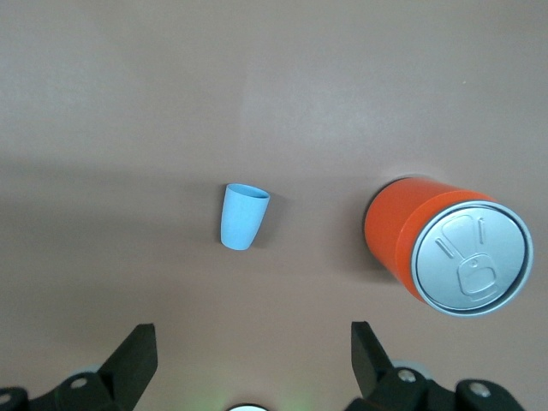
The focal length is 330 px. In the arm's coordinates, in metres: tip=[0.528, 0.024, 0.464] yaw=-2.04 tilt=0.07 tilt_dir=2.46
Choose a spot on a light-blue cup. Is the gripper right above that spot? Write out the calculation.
Light-blue cup: pixel (246, 201)
Where the gripper would land: (271, 192)
Error right in the image ≈ -0.042 m
Error up in the image ≈ -0.004 m
Image right, in the arm's axes = (cos(yaw), sin(yaw)) = (cos(-2.04), sin(-2.04)) = (-0.452, -0.892)
Image up, in the arm's axes = (-sin(yaw), cos(yaw)) = (0.892, -0.452)
Move = error right · image right + error up · image up = -0.042 · (-0.452, -0.892) + (-0.004) · (0.892, -0.452) = (0.015, 0.039) m
New position = tip + move = (0.528, 0.024) + (0.015, 0.039) = (0.543, 0.063) m
Distance to move = √(0.015² + 0.039²) = 0.042 m
Lined up (within 0.02 m)? 0.042 ≥ 0.02, so no
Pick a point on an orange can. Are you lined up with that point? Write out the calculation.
Orange can: pixel (457, 247)
Where the gripper would land: (271, 192)
Error right in the image ≈ 0.255 m
Error up in the image ≈ -0.051 m
Image right, in the arm's axes = (cos(yaw), sin(yaw)) = (cos(-2.04), sin(-2.04)) = (-0.452, -0.892)
Image up, in the arm's axes = (-sin(yaw), cos(yaw)) = (0.892, -0.452)
Move = error right · image right + error up · image up = 0.255 · (-0.452, -0.892) + (-0.051) · (0.892, -0.452) = (-0.161, -0.204) m
New position = tip + move = (0.528, 0.024) + (-0.161, -0.204) = (0.367, -0.180) m
Distance to move = √((-0.161)² + (-0.204)²) = 0.260 m
Lined up (within 0.02 m)? 0.260 ≥ 0.02, so no
